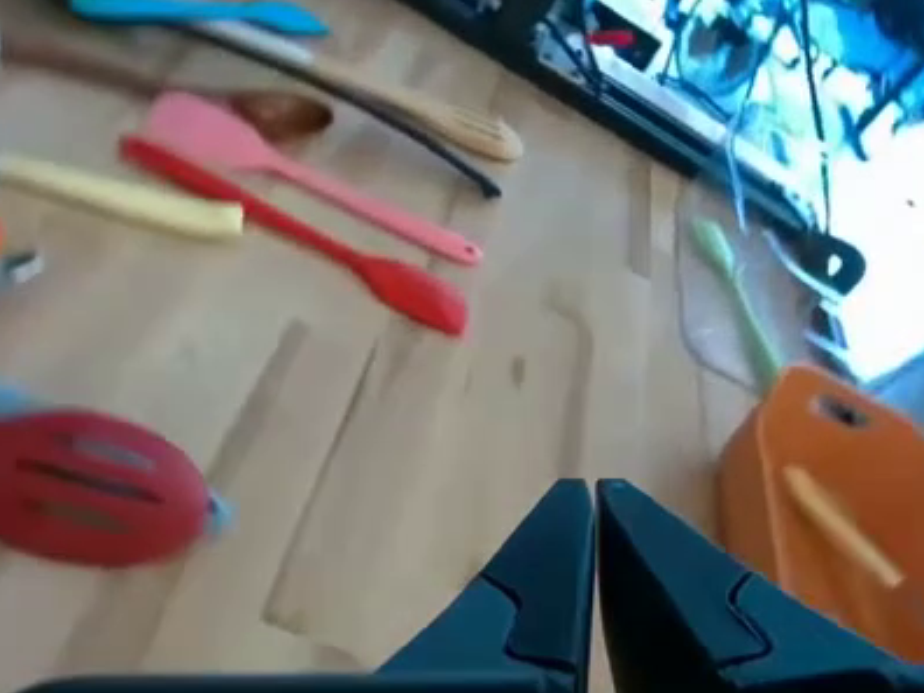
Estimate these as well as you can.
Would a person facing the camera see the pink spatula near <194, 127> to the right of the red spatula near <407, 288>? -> yes
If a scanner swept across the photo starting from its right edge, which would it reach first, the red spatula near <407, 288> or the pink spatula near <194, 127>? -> the red spatula
